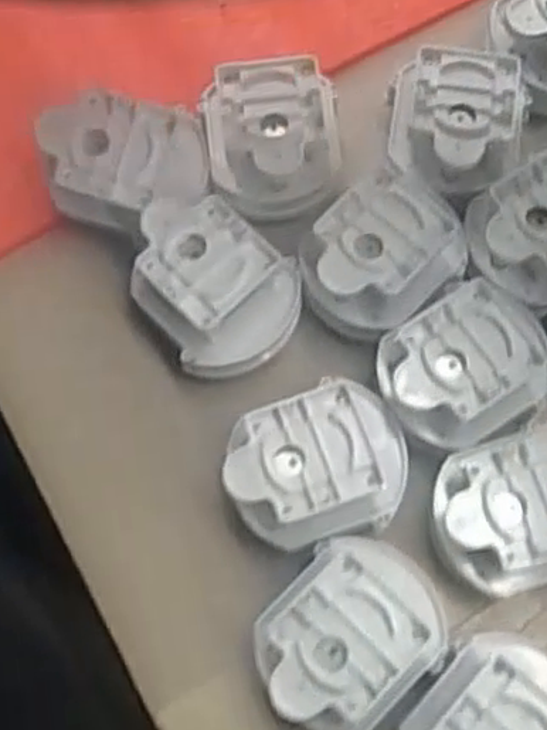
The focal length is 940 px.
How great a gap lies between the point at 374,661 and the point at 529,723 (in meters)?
0.055

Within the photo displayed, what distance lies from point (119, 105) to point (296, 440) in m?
0.158

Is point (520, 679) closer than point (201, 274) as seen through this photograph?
Yes

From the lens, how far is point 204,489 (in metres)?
0.406

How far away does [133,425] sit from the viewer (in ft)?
1.368

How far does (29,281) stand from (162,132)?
93mm

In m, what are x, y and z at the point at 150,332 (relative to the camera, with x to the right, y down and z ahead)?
(-0.055, -0.014, 0.418)

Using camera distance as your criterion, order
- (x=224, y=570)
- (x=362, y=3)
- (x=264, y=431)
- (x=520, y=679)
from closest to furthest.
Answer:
(x=520, y=679)
(x=264, y=431)
(x=224, y=570)
(x=362, y=3)

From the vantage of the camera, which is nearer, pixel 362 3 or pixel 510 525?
pixel 510 525

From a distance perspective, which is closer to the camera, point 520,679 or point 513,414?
point 520,679

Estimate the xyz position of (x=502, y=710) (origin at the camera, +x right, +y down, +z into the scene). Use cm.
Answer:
(7.8, 11.8, 31.7)

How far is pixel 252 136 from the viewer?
1.284ft

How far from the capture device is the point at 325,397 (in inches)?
14.05

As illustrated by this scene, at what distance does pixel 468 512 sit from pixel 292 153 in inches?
6.37

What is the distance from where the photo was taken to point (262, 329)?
0.387m

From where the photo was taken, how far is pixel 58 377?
422 millimetres

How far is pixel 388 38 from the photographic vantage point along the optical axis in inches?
17.91

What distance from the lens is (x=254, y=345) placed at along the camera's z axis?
0.387 metres

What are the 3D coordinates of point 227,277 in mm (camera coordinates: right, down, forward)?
(-18, -35, 372)

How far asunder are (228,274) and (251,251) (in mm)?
14

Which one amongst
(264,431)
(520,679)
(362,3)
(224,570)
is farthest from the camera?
(362,3)

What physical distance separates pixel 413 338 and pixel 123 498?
5.74 inches

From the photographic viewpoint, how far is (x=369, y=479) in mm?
346
